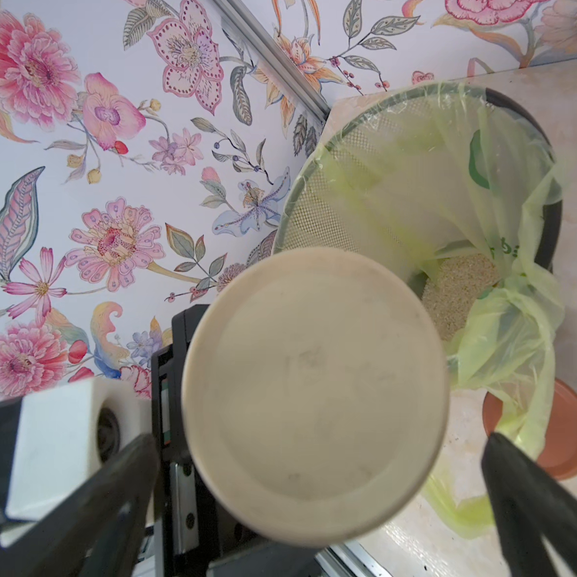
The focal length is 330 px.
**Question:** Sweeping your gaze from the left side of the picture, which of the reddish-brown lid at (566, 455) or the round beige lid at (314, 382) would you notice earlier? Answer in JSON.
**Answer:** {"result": "the round beige lid"}

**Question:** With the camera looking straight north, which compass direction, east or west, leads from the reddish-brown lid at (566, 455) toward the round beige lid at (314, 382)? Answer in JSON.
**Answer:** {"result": "west"}

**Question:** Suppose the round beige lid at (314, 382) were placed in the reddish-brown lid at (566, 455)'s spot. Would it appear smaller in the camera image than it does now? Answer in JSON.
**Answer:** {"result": "yes"}

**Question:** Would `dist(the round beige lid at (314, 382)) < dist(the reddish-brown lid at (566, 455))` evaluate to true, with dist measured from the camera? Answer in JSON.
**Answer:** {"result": "yes"}

